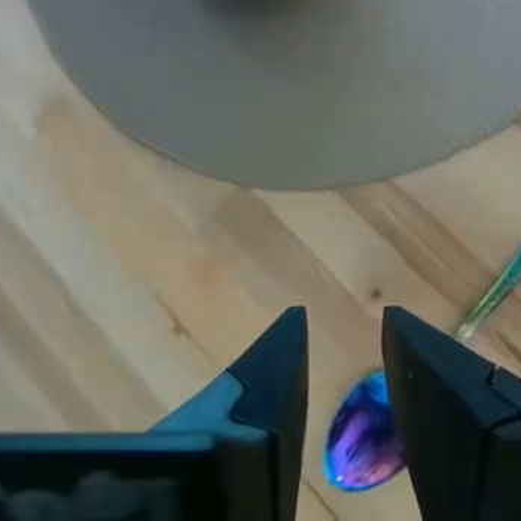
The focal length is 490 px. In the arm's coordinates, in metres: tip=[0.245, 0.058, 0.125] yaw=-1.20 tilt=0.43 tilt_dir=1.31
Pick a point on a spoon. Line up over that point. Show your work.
Spoon: at (490, 304)
Spot straight below the gripper: (426, 258)
Gap right in the image ≈ 0.031 m
Gap up in the image ≈ -0.021 m
Image right, in the arm's axes = (cos(yaw), sin(yaw)) = (cos(-1.20), sin(-1.20)) = (0.362, -0.932)
Image up, in the arm's axes = (-sin(yaw), cos(yaw)) = (0.932, 0.362)
Move = gap right · image right + gap up · image up = 0.031 · (0.362, -0.932) + (-0.021) · (0.932, 0.362) = (-0.008, -0.036) m
Goal = tip + move = (0.245, 0.058) + (-0.008, -0.036) = (0.237, 0.022) m
Length of the move = √((-0.008)² + (-0.036)²) = 0.037 m
Lined up already (within 0.02 m)? 0.037 ≥ 0.02, so no
